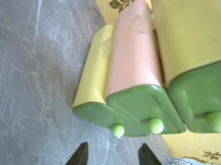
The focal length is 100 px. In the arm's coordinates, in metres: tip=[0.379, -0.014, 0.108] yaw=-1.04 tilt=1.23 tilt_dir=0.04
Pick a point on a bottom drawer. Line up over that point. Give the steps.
Bottom drawer: pixel (98, 115)
Going straight down, the gripper lands at: (55, 150)
Error right in the image ≈ 0.034 m
Error up in the image ≈ 0.046 m
Image right, in the arm's axes = (cos(yaw), sin(yaw)) = (cos(-1.04), sin(-1.04)) = (0.506, -0.862)
Image up, in the arm's axes = (-sin(yaw), cos(yaw)) = (0.862, 0.506)
Move = error right · image right + error up · image up = 0.034 · (0.506, -0.862) + 0.046 · (0.862, 0.506) = (0.057, -0.006) m
Goal = tip + move = (0.379, -0.014) + (0.057, -0.006) = (0.436, -0.020) m
Length of the move = √(0.057² + (-0.006)²) = 0.057 m
Lined up to begin with (within 0.02 m)? 0.057 ≥ 0.02, so no
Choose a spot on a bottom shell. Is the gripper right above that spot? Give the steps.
Bottom shell: pixel (96, 72)
Going straight down, the gripper lands at: (55, 150)
Error right in the image ≈ 0.007 m
Error up in the image ≈ 0.104 m
Image right, in the arm's axes = (cos(yaw), sin(yaw)) = (cos(-1.04), sin(-1.04)) = (0.506, -0.862)
Image up, in the arm's axes = (-sin(yaw), cos(yaw)) = (0.862, 0.506)
Move = error right · image right + error up · image up = 0.007 · (0.506, -0.862) + 0.104 · (0.862, 0.506) = (0.093, 0.047) m
Goal = tip + move = (0.379, -0.014) + (0.093, 0.047) = (0.472, 0.033) m
Length of the move = √(0.093² + 0.047²) = 0.104 m
Lined up (within 0.02 m)? 0.104 ≥ 0.02, so no
